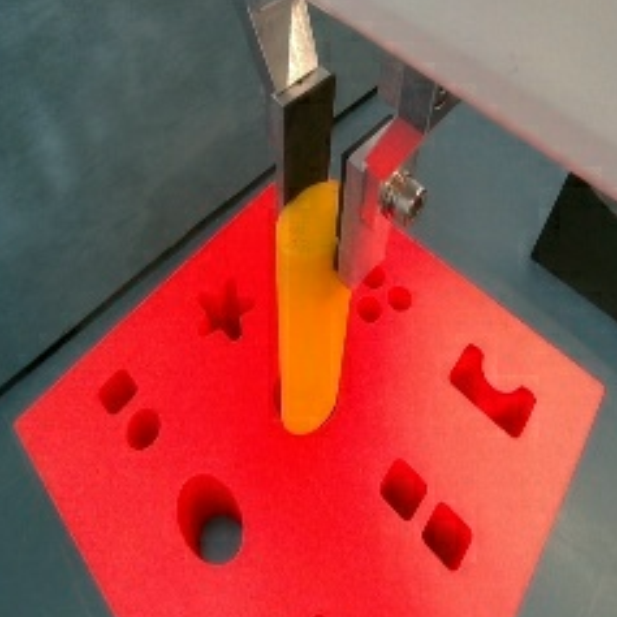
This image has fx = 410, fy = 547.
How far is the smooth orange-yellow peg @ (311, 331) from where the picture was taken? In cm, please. roughly 16.5 centimeters
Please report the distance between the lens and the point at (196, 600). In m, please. roughly 0.176 meters
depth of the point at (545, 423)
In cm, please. roughly 21.4 centimeters
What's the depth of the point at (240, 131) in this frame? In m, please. roughly 0.365 meters
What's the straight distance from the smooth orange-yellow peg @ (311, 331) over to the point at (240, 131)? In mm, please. roughly 244 millimeters
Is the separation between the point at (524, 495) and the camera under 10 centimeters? no
